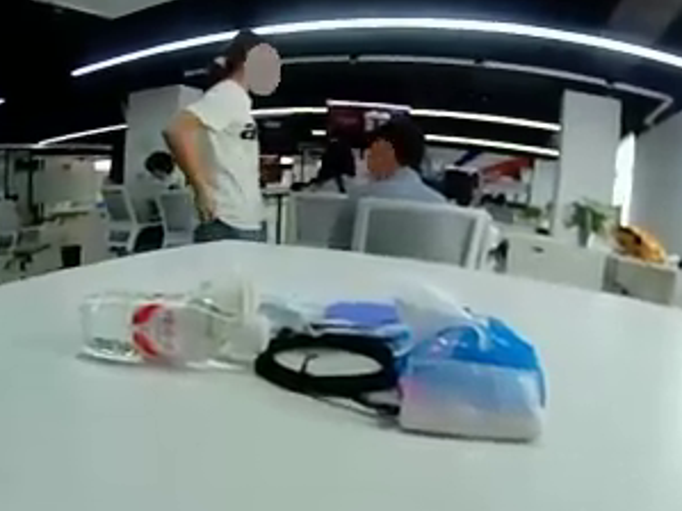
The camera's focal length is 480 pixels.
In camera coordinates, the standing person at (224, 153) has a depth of 6 ft.
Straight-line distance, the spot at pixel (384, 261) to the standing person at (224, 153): 3 ft.
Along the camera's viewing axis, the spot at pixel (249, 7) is 14 ft out.
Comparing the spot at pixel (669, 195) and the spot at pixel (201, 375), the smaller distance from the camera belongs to the spot at pixel (201, 375).
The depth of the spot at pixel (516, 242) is 11 ft.
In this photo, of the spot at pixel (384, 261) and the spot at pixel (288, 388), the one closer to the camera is the spot at pixel (288, 388).
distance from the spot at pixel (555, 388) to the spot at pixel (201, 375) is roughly 1 ft
